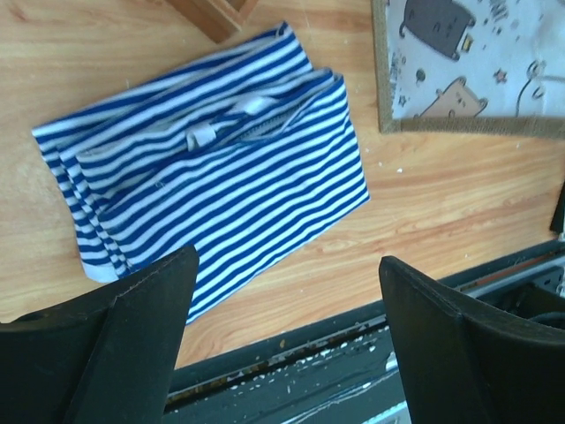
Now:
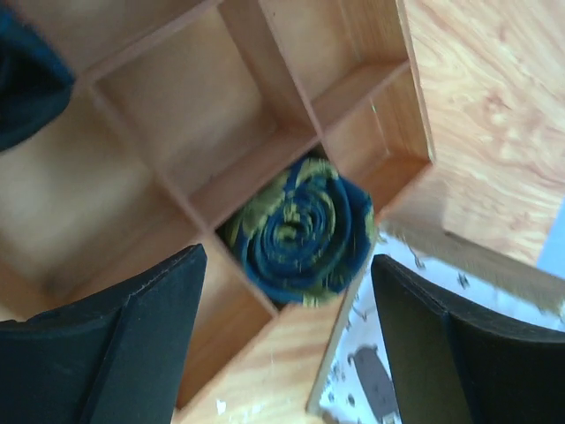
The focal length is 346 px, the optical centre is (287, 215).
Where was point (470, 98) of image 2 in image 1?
out of view
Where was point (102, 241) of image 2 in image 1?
out of view
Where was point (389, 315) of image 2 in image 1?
on the gripper
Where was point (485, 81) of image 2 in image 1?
out of view
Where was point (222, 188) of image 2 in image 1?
out of view
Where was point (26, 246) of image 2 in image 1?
out of view
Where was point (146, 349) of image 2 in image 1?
on the gripper
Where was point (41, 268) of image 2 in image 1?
out of view
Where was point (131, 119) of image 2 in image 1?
out of view
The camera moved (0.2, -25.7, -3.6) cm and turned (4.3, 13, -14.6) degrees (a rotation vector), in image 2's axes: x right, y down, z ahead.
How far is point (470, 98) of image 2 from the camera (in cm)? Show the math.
Same point in image 1: out of view, so can't triangulate
Depth by eye ~ 35.2 cm
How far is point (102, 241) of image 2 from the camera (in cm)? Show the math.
Same point in image 1: out of view, so can't triangulate
Depth by eye ~ 19.3 cm
